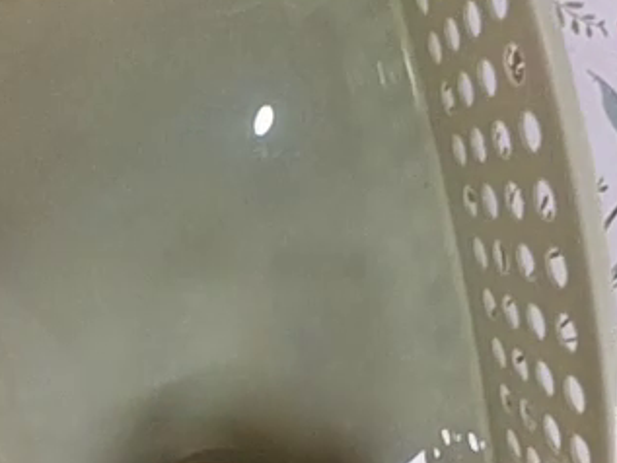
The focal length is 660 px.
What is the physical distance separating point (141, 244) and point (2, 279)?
0.048 metres

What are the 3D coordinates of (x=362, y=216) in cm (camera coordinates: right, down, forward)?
(1.7, -0.4, 20.2)

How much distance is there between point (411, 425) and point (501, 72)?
11.7cm

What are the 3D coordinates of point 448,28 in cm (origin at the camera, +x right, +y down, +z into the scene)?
(3.7, -5.4, 16.8)

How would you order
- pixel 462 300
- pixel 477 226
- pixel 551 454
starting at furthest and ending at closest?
pixel 462 300
pixel 477 226
pixel 551 454

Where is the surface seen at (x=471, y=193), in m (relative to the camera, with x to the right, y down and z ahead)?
(0.045, -0.011, 0.180)

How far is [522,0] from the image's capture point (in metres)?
0.124

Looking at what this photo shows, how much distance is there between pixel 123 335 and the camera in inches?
7.84

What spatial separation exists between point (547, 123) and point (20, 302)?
16.2 centimetres

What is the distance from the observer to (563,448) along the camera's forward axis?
0.488 ft

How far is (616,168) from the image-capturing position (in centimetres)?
21.0

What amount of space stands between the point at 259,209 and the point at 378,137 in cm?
4.2

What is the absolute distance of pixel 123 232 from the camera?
7.80 inches

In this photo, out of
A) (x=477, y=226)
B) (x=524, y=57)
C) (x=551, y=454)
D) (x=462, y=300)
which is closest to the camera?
(x=524, y=57)

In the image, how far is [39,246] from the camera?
19.7 centimetres

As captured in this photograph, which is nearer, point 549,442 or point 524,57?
point 524,57

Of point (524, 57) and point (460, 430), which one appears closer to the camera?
point (524, 57)

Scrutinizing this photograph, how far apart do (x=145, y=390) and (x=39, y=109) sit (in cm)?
9.5

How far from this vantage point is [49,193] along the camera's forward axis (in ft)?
0.643

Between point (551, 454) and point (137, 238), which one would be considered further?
point (137, 238)

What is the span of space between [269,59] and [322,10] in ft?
0.074

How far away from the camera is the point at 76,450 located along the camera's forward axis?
0.200 meters

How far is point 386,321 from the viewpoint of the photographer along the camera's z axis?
20.4 cm
